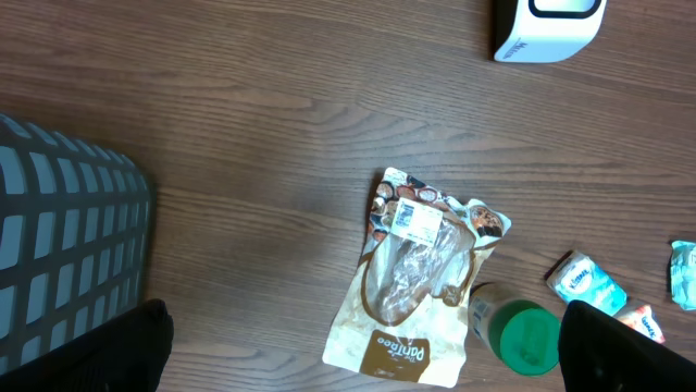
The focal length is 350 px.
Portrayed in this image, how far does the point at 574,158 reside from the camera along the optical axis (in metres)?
0.41

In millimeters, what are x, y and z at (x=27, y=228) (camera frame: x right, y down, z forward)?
(-166, 16, 180)

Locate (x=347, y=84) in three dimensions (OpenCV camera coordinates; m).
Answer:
(-0.003, -0.124, 0.390)

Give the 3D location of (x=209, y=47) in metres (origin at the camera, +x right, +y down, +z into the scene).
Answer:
(-0.151, -0.161, 0.378)

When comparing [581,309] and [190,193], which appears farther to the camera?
[190,193]

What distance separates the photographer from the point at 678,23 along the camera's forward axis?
415mm

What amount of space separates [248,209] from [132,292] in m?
0.13

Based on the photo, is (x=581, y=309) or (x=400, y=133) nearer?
(x=581, y=309)

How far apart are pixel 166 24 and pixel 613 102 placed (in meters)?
0.51

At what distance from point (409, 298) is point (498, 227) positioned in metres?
0.12

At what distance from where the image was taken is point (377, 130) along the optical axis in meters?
0.39

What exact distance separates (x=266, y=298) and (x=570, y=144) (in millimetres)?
393

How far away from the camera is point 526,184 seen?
40.9cm

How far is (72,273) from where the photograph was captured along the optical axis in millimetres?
226

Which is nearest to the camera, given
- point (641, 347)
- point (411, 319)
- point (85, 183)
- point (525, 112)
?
point (641, 347)

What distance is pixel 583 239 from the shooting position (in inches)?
16.43

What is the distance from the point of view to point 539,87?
1.332ft

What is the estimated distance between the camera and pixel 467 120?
15.79 inches

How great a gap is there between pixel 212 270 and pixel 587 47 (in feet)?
1.64

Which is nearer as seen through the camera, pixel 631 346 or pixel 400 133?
pixel 631 346

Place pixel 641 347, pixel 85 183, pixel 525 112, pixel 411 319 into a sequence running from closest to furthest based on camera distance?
pixel 641 347 → pixel 85 183 → pixel 411 319 → pixel 525 112

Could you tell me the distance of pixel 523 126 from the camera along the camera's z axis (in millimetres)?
406

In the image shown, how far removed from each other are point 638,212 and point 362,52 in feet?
1.25
